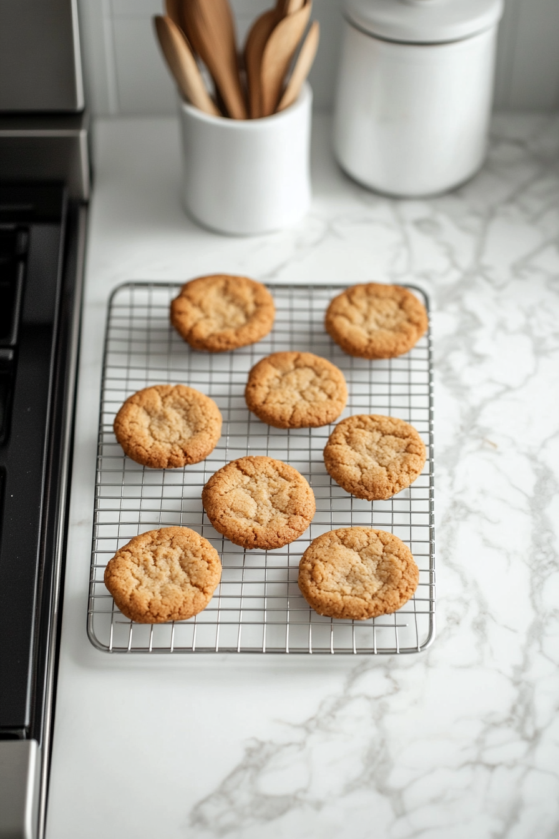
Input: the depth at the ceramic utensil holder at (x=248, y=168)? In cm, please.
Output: 102.2
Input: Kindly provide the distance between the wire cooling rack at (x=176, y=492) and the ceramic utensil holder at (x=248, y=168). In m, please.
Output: 0.276
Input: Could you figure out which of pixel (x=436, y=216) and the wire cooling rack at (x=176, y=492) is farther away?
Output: pixel (x=436, y=216)
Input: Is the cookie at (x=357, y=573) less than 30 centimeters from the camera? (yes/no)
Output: no
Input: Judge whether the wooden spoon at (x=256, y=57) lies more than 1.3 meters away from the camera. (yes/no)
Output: no
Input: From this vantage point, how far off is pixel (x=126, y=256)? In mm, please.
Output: 1073
